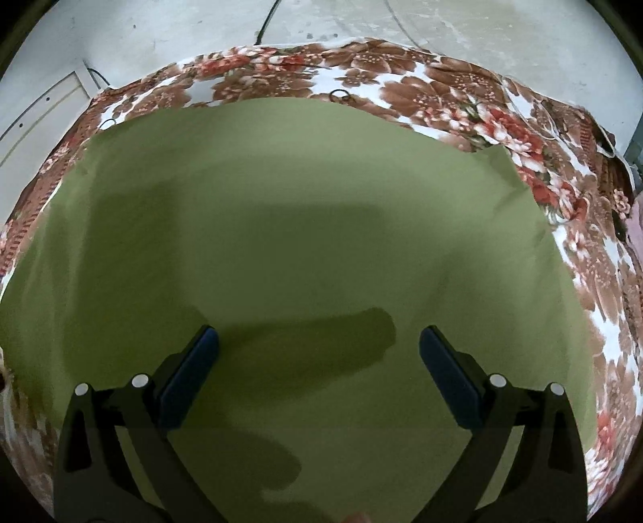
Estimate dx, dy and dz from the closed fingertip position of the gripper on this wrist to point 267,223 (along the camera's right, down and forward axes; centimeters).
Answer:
(-3.6, -6.1, 2.9)

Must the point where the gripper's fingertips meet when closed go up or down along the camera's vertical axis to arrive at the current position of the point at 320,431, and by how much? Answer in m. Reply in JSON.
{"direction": "down", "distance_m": 0.052}

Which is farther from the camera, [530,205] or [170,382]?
[530,205]

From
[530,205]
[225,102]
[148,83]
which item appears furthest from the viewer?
[148,83]

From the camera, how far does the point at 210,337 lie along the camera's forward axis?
0.356 feet

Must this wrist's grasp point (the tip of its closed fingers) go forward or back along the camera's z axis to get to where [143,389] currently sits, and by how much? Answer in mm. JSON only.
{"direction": "back", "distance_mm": 71}

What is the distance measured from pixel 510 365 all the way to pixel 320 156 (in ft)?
0.71

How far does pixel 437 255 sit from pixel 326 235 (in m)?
0.08

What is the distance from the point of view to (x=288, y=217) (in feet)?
0.53

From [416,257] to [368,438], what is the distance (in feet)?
0.39

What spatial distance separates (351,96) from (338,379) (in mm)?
435

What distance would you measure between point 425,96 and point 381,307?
1.428 feet

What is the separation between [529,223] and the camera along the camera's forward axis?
0.19 meters

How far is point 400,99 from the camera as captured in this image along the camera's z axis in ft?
1.17

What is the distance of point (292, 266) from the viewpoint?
0.483 ft

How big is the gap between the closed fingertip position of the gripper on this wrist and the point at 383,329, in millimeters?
36

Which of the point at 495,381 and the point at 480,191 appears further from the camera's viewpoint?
the point at 480,191

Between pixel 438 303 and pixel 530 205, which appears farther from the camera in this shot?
pixel 530 205

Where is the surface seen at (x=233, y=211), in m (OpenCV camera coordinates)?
(-0.060, -0.034, 0.161)

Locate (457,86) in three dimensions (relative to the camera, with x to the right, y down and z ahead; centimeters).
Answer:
(29.1, -37.4, 37.0)

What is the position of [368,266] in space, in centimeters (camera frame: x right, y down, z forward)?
(3.0, 0.4, 15.3)

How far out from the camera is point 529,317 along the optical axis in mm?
143

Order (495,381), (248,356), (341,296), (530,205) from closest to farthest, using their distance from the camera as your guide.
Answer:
(495,381), (248,356), (341,296), (530,205)

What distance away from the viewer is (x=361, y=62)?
0.41m

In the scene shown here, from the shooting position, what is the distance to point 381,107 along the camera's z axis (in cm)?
35.4

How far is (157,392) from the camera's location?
6.1cm

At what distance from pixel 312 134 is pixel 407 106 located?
10.78 inches
